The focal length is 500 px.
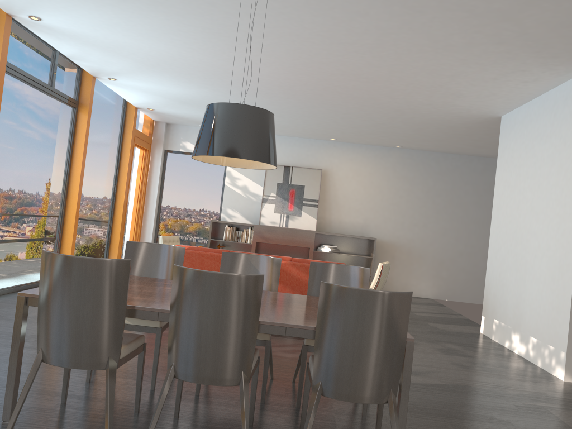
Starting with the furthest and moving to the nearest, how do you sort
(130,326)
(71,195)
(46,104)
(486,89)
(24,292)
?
(71,195), (46,104), (486,89), (130,326), (24,292)

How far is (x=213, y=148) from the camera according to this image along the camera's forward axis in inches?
119

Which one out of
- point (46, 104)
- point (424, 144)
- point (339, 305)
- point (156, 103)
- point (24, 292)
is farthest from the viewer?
point (424, 144)

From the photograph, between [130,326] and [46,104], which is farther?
[46,104]

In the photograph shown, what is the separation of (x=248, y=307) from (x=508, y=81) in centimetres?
463

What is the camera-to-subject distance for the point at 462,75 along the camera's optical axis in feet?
18.5

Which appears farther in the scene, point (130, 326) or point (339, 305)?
point (130, 326)

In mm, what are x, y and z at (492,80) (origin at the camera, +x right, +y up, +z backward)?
(2382, 1494, -5717)

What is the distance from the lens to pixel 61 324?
250cm

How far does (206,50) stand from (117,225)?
4.77 metres

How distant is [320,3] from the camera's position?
13.9 ft

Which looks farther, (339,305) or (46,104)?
(46,104)

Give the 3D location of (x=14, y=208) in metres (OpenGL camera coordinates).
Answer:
(-3.37, 0.03, -6.15)

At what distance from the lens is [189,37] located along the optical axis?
5.39m

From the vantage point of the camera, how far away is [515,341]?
600 centimetres

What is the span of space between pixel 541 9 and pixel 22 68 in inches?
221

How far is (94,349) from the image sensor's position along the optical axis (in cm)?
253

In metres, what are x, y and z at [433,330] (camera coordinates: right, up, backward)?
(2.04, -1.67, -6.87)

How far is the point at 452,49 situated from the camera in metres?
4.94

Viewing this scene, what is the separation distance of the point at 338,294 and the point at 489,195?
9186 millimetres

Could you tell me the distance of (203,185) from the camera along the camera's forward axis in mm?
10884

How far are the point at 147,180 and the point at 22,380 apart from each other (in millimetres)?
7644

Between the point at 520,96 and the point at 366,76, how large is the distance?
1.97 metres
